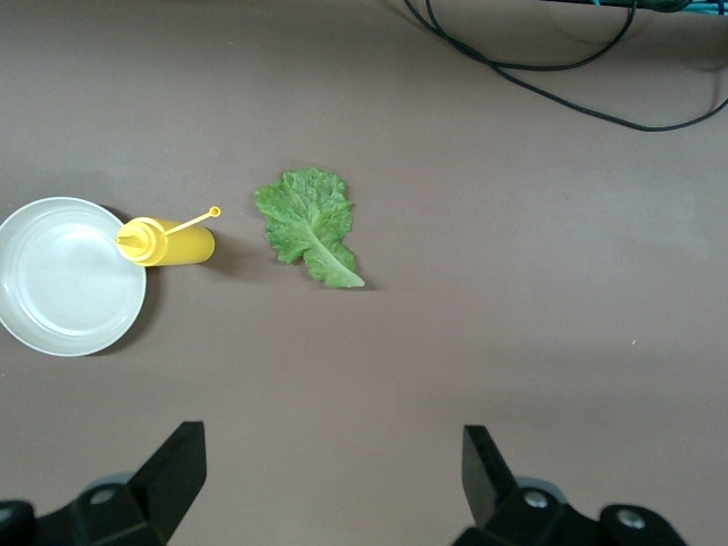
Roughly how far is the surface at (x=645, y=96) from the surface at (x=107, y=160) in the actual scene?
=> I'd say 68.7 cm.
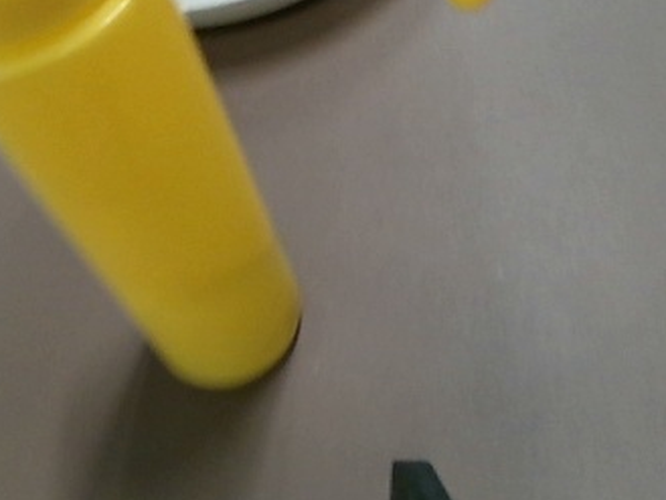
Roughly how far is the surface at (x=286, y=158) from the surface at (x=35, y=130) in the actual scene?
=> I'd say 14.6 cm.
